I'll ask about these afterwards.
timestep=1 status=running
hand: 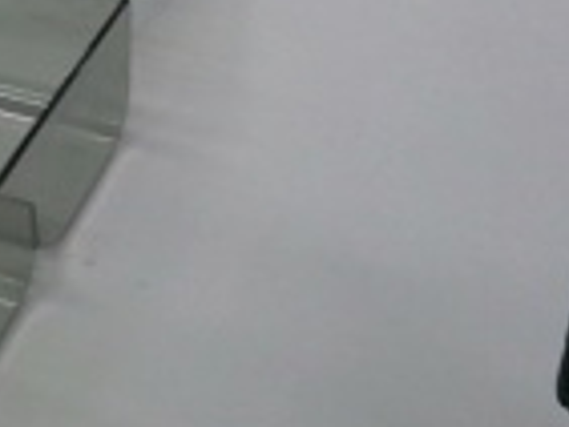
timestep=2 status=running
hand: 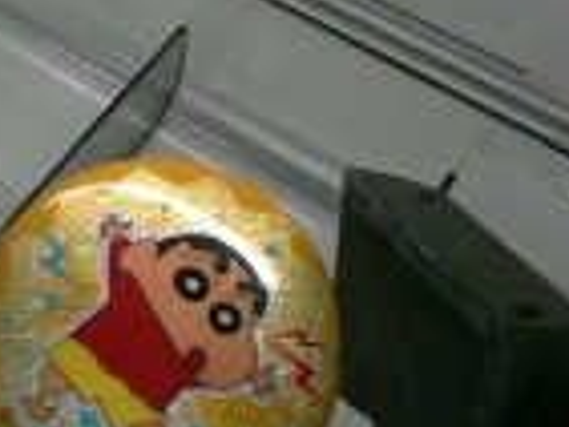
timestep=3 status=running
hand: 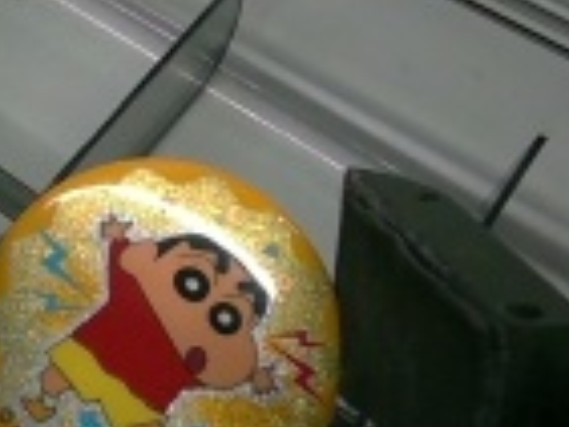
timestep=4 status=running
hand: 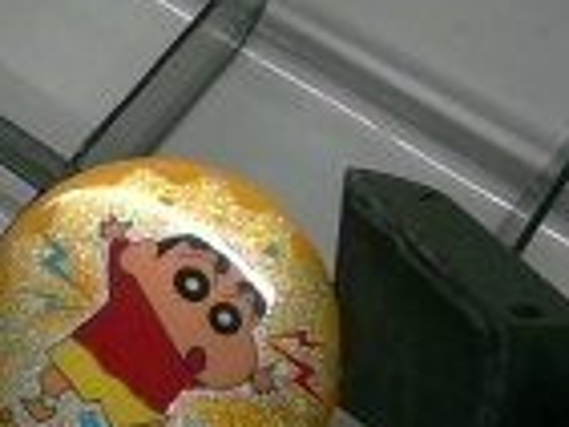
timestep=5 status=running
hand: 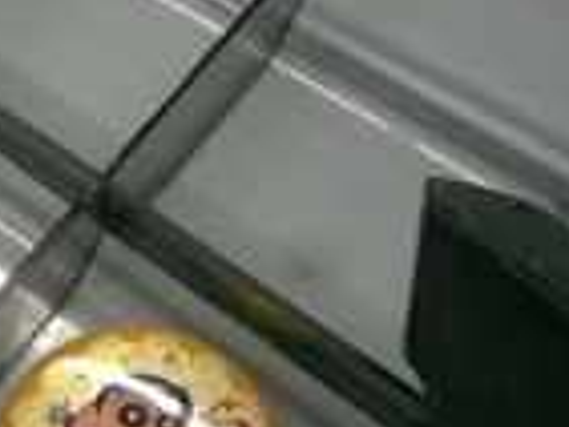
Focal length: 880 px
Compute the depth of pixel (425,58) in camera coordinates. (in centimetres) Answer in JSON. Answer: {"value_cm": 16}
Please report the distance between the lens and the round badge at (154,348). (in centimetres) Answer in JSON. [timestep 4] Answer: {"value_cm": 8}
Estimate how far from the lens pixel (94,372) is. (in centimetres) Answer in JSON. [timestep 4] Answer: {"value_cm": 8}
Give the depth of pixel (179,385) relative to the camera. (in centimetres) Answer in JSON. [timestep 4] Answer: {"value_cm": 8}
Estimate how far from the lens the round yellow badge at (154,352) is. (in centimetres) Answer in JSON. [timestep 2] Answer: {"value_cm": 9}
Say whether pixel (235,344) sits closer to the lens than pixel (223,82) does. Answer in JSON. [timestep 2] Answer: {"value": true}
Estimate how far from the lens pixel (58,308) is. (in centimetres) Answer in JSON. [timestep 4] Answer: {"value_cm": 9}
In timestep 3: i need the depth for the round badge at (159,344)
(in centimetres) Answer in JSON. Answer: {"value_cm": 8}
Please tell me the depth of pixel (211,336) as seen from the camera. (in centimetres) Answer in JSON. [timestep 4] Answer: {"value_cm": 9}
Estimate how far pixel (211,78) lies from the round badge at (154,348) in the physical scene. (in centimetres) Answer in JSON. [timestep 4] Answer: {"value_cm": 9}
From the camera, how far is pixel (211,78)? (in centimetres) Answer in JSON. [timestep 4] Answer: {"value_cm": 16}
